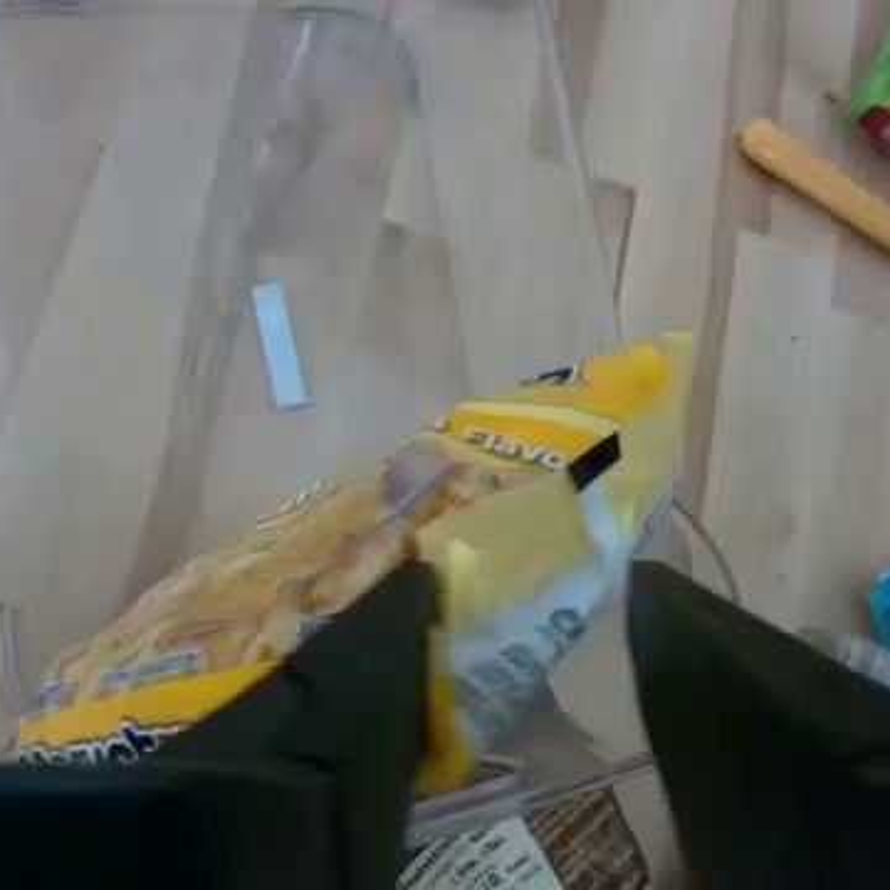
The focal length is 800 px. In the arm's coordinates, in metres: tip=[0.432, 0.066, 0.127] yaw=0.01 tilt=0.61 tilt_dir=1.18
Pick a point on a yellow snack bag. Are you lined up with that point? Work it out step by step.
Yellow snack bag: pixel (312, 559)
Going straight down, the gripper lands at: (536, 592)
Error right in the image ~ -0.028 m
Error up in the image ~ 0.006 m
Image right, in the arm's axes = (cos(yaw), sin(yaw)) = (cos(0.01), sin(0.01)) = (1.000, 0.010)
Image up, in the arm's axes = (-sin(yaw), cos(yaw)) = (-0.010, 1.000)
Move = error right * image right + error up * image up = -0.028 * (1.000, 0.010) + 0.006 * (-0.010, 1.000) = (-0.028, 0.006) m
New position = tip + move = (0.432, 0.066) + (-0.028, 0.006) = (0.404, 0.072) m
Length of the move = sqrt((-0.028)**2 + 0.006**2) = 0.029 m
Lined up (within 0.02 m)? 0.029 >= 0.02, so no
